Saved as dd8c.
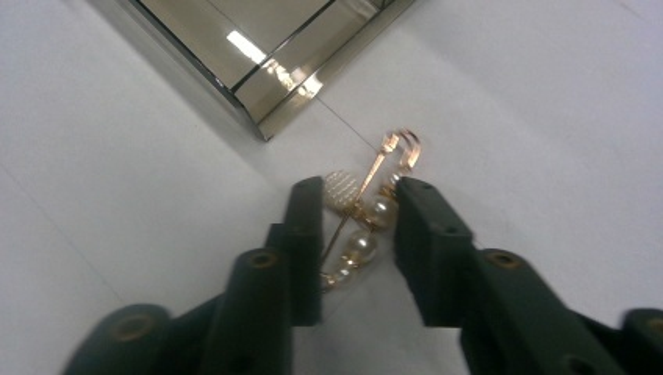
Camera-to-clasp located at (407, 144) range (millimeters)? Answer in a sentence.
It's roughly 118 millimetres from the lens.

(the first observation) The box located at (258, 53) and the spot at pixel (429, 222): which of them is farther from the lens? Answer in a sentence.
That would be the box located at (258, 53).

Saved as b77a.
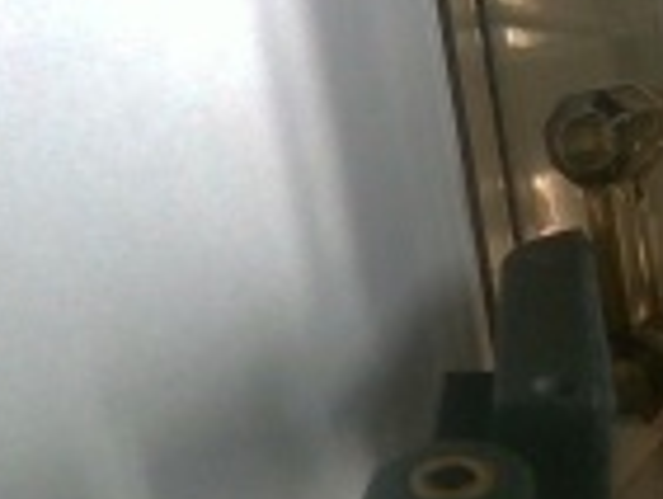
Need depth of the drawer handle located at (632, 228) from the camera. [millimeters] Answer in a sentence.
It's 94 millimetres away.

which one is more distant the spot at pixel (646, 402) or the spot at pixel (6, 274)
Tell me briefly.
The spot at pixel (646, 402).

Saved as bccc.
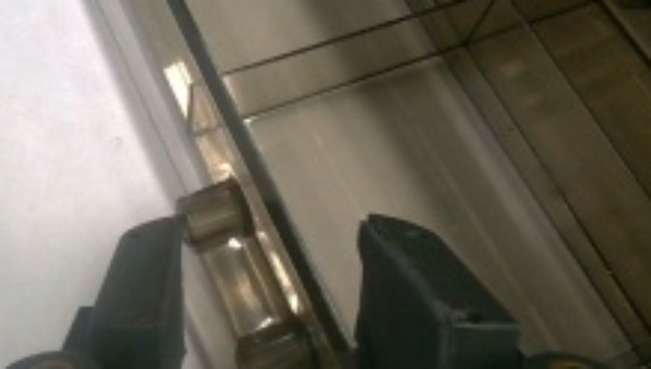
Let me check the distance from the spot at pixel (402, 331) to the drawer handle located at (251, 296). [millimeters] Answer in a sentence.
It's about 24 millimetres.

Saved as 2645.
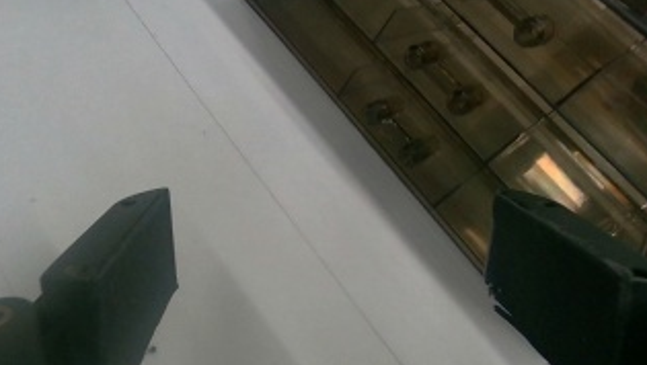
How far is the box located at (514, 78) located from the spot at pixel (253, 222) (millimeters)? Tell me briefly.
Around 108 millimetres.

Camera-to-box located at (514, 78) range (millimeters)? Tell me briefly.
Somewhere near 167 millimetres.

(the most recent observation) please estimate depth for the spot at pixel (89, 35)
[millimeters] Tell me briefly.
177 millimetres.

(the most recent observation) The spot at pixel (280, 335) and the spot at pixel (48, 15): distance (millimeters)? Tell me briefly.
Around 155 millimetres.

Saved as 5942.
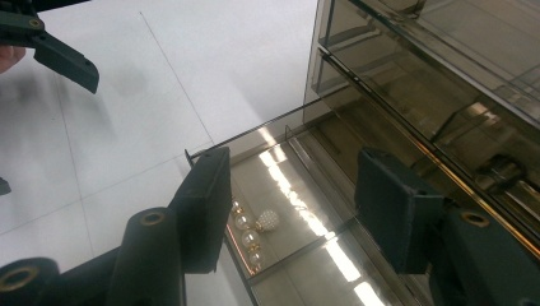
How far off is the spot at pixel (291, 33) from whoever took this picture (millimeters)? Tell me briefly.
Close to 266 millimetres.

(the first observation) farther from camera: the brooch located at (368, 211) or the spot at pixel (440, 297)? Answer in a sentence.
It's the brooch located at (368, 211).

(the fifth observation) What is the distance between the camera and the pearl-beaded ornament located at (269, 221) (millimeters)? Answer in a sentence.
Its depth is about 164 millimetres.

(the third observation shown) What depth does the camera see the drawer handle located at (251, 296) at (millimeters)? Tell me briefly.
Estimated at 95 millimetres.

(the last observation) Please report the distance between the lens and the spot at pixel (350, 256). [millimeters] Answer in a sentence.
I'd estimate 154 millimetres.

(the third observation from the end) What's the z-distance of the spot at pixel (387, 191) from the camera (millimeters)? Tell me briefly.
134 millimetres from the camera.

